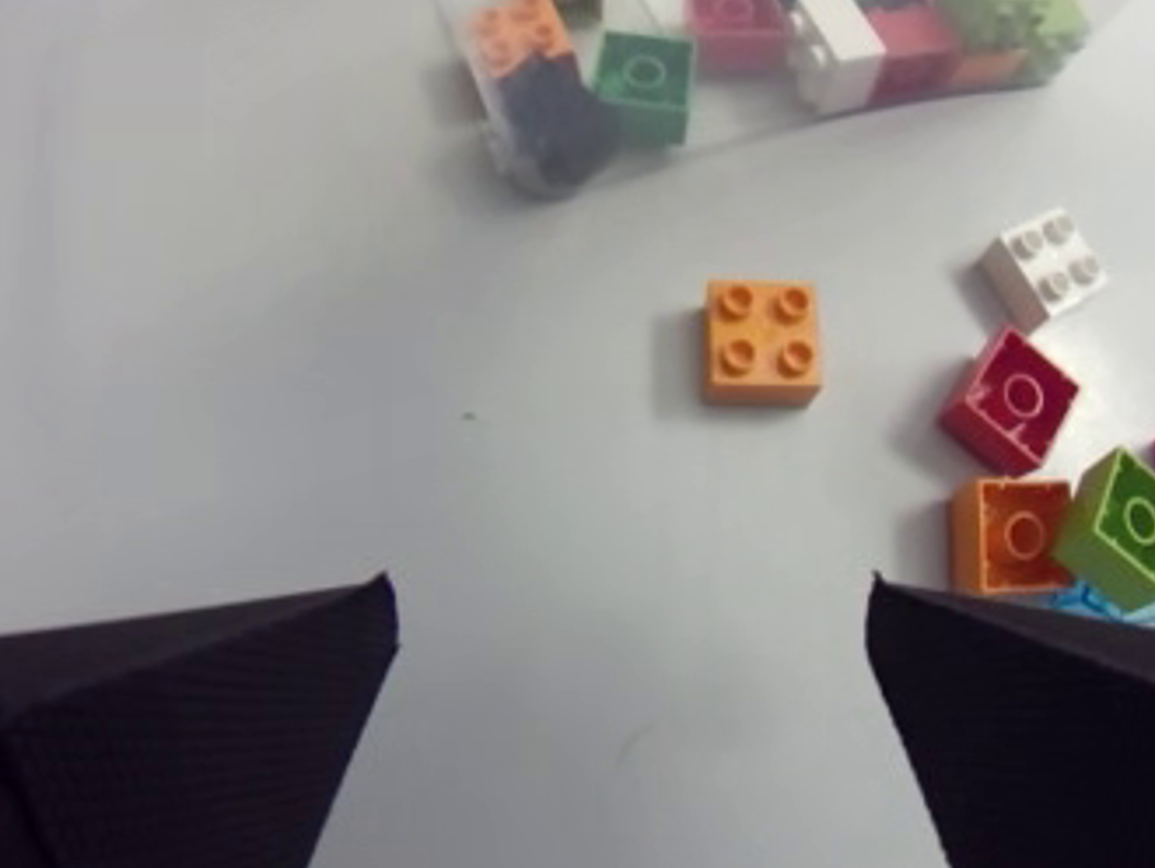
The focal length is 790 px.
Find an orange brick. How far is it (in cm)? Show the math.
Pixel: (761, 341)
Edge pixels: (761, 281), (761, 404)
Size in pixels = 404 - 281 = 123 px
True size ≈ 3.5 cm
Distance from the camera = focal length × true size / size in pixels = 790 × 3.5 / 123 = 22.5 cm
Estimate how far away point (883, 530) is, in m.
0.220
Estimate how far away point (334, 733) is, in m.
0.086
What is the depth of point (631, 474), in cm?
22.4
